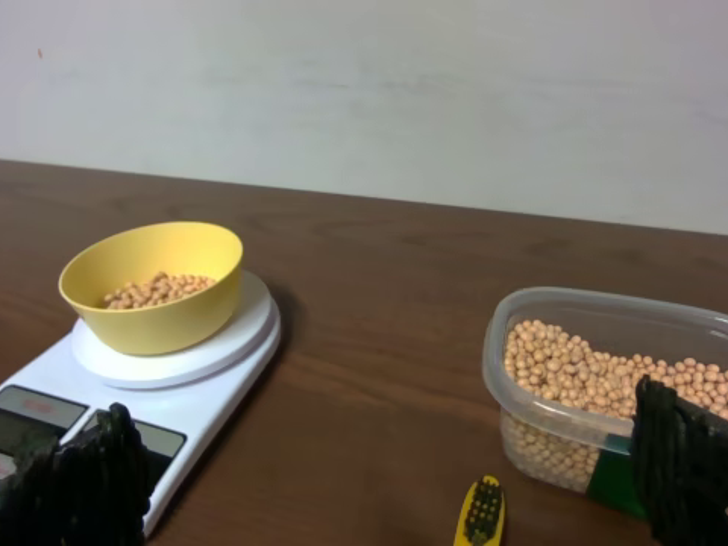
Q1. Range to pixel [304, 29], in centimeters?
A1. Approx. 57.3 centimeters

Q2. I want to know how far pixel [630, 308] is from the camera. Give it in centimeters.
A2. Approx. 30.5 centimeters

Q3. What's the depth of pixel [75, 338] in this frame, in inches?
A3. Approx. 13.8 inches

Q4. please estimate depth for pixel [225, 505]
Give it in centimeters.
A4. Approx. 27.5 centimeters

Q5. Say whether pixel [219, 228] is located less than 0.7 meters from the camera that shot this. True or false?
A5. True

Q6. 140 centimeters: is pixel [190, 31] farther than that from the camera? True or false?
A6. False

